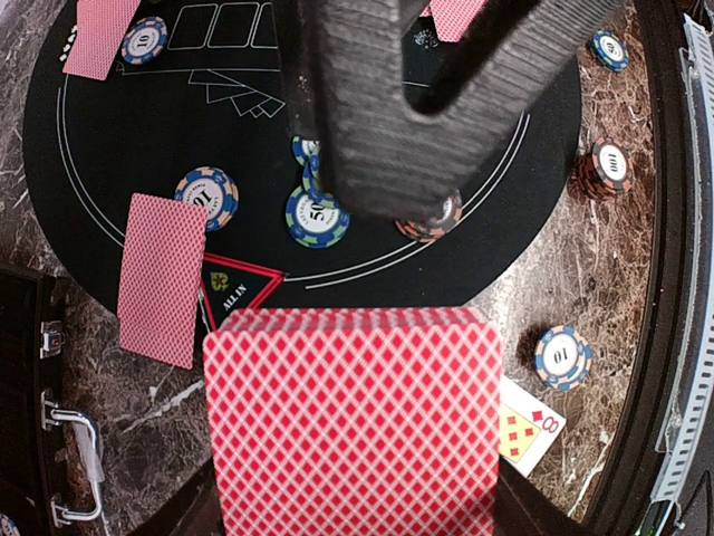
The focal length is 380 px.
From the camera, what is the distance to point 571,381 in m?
0.226

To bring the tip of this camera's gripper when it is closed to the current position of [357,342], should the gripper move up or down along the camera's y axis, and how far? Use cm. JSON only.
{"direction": "up", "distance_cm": 4.0}

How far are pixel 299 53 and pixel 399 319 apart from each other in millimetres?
100

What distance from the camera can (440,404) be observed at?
7.3 centimetres

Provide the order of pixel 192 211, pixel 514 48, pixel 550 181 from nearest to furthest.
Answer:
pixel 514 48, pixel 192 211, pixel 550 181

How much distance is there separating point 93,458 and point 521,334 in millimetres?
328

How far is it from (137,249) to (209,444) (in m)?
0.142

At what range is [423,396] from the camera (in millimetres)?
73

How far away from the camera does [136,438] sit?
0.235 meters

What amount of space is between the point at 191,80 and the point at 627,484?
48.6cm

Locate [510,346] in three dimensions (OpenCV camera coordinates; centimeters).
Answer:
(11.1, 5.2, 24.0)

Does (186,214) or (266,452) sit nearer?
(266,452)

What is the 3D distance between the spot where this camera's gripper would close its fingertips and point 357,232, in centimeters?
16.6

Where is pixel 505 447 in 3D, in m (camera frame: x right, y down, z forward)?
(0.113, 0.127, 0.237)

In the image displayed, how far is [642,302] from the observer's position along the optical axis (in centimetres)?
24.2

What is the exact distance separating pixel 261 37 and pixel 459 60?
0.258m

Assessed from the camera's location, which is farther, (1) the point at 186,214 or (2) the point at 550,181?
(2) the point at 550,181

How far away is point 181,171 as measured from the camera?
24.0 cm

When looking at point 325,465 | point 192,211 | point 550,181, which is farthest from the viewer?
point 550,181

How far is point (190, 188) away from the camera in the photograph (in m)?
0.223

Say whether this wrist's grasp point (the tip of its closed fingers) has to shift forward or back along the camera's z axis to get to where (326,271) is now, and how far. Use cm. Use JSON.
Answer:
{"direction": "forward", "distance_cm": 14.6}

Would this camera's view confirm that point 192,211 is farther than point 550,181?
No

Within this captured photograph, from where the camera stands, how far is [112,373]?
0.236m

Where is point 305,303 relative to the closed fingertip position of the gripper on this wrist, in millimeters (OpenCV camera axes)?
(-29, -33, 145)

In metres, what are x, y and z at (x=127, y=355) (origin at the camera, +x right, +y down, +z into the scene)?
(-0.156, 0.061, 0.237)

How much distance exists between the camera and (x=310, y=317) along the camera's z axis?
8.3 centimetres

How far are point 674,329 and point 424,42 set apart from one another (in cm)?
31.2
